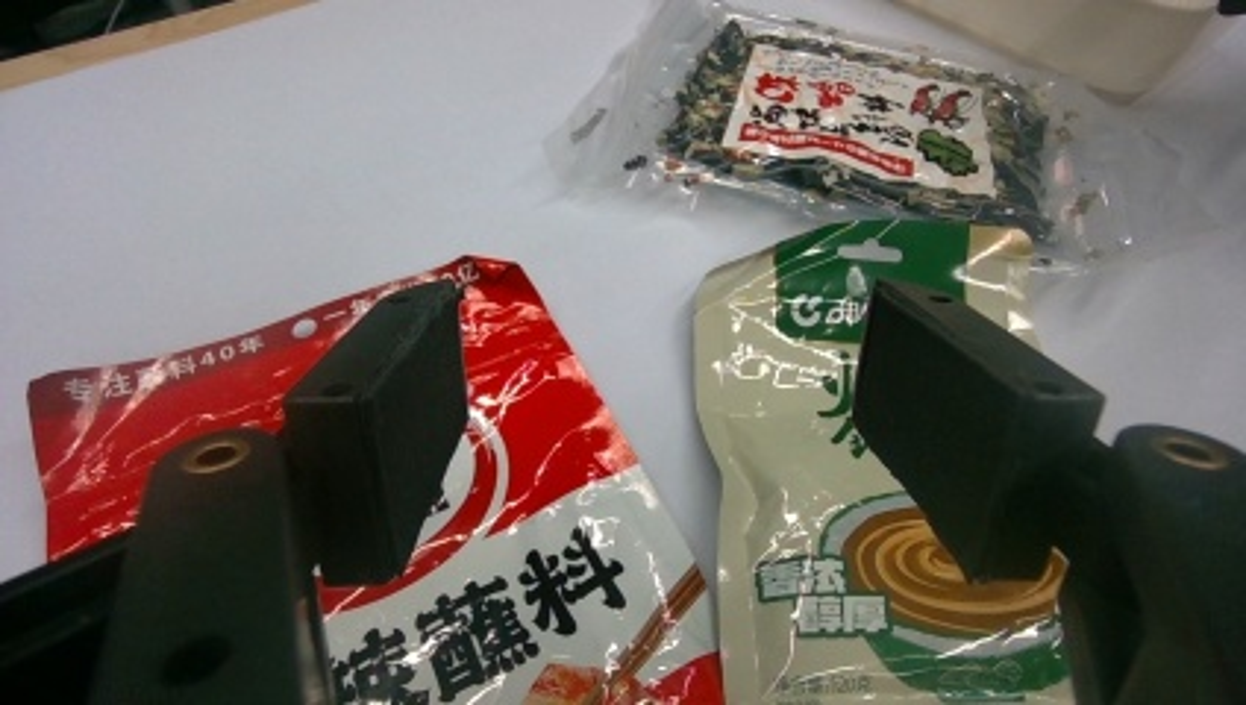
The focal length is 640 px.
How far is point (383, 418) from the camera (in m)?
0.076
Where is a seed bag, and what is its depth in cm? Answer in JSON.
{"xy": [815, 116], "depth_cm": 30.0}
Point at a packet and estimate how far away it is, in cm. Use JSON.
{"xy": [542, 606], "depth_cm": 16.7}
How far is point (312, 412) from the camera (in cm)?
7.3
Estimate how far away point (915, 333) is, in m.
0.094
